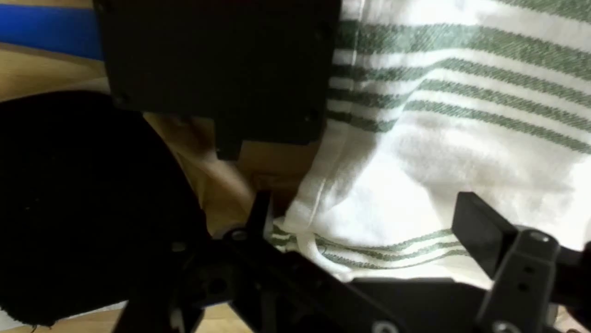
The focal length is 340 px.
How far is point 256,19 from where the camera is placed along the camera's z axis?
123 mm

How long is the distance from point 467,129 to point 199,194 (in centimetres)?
16.4

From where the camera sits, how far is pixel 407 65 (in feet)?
0.498

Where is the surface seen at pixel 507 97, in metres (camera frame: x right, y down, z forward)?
(0.116, -0.039, 0.188)

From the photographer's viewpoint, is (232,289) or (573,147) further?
(573,147)

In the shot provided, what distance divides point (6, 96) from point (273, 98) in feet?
0.454

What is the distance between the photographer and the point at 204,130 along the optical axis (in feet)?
0.593

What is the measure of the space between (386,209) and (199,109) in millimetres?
134

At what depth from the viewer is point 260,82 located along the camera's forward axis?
5.37 inches

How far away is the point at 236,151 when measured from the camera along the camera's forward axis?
0.512 feet

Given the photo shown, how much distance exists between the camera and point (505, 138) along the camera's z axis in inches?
7.88

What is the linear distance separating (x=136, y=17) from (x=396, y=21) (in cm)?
10.2

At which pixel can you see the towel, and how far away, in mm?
[461, 139], 201 mm

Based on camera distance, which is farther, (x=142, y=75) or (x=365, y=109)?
(x=365, y=109)

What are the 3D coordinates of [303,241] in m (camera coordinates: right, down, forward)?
(0.003, 0.044, 0.201)

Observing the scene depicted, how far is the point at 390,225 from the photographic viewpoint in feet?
0.727

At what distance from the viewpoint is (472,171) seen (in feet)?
0.698

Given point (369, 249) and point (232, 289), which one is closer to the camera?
point (232, 289)
